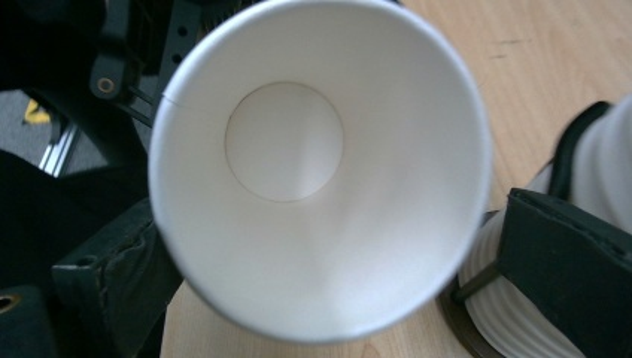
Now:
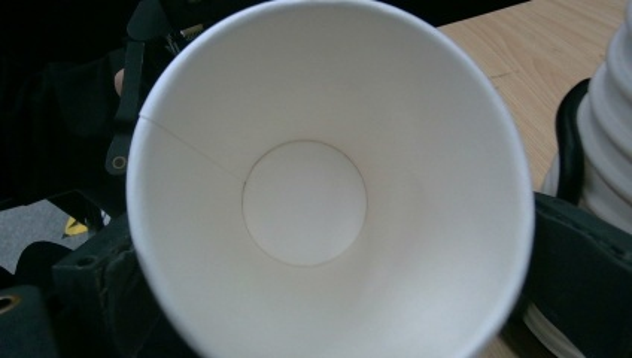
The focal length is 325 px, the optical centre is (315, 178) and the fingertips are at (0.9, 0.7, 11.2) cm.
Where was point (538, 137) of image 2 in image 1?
[529, 121]
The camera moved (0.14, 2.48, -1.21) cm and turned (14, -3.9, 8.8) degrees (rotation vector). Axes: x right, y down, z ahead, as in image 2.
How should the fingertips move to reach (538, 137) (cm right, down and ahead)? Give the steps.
In image 1: (529, 121)
Lens distortion: small
Without the rotation = (529, 121) rotated by (-14, 3.9, -8.8) degrees = (551, 166)
Disparity in y = 166 - 137 = 29 px
Pixels from centre = 166 - 178 = -12 px
Depth = (focal length * move down - pixels from centre * move ahead) / disparity = (325 * 2.48 - (-12) * (-1.21)) / 29 = (806 - 14.52) / 29 = 791.48 / 29 = 27.3 cm
Right of the camera: about 19.0 cm
Down from the camera: about -3.4 cm
Offset = (right, down, depth) - fingertips = (19.0, -3.4, 27.3) - (0.9, 0.7, 11.2) = (18.1, -4.1, 16.1) cm
Between the fingers? no
